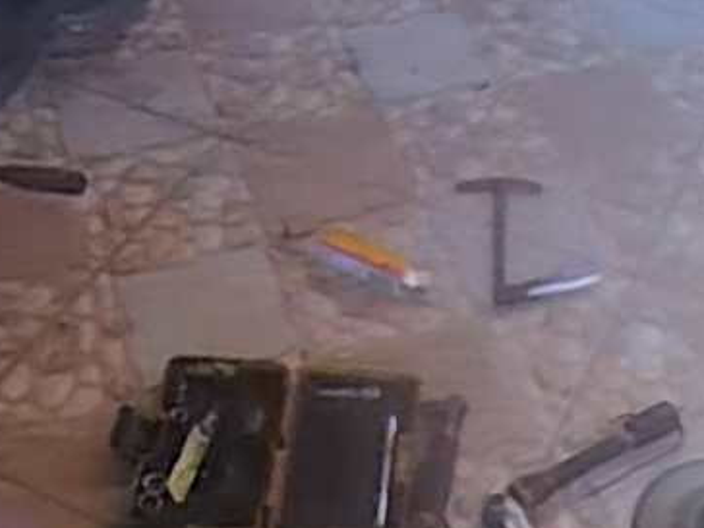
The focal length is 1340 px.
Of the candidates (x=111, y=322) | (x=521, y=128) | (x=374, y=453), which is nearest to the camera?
(x=374, y=453)

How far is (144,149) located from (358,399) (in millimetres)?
351

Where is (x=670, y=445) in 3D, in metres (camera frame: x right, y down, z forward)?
(0.233, 0.133, 0.977)

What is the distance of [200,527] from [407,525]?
0.141m

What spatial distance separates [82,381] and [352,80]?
42.3cm

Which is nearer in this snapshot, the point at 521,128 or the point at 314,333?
the point at 314,333

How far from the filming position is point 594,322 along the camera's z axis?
107.3 centimetres

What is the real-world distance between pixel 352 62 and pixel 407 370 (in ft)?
1.246

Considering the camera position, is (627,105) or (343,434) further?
(627,105)

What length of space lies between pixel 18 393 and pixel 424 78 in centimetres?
49.1

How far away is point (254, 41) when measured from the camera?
1.290 meters

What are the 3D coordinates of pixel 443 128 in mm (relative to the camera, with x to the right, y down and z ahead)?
(84, -123, 1211)

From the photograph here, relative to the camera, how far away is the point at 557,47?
1.317 m

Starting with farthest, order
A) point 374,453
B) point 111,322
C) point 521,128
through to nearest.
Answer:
point 521,128 → point 111,322 → point 374,453

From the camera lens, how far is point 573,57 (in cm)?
130.7

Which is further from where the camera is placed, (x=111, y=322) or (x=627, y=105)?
(x=627, y=105)

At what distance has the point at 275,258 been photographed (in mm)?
1104

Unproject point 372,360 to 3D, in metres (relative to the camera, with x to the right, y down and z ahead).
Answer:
(0.016, 0.075, 1.047)

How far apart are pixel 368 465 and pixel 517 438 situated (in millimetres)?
116

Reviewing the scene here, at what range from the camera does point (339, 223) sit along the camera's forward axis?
114.1cm

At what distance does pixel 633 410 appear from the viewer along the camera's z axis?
1.007m

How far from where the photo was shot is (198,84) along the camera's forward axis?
1.266 m

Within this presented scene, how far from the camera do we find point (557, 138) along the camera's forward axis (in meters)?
1.228
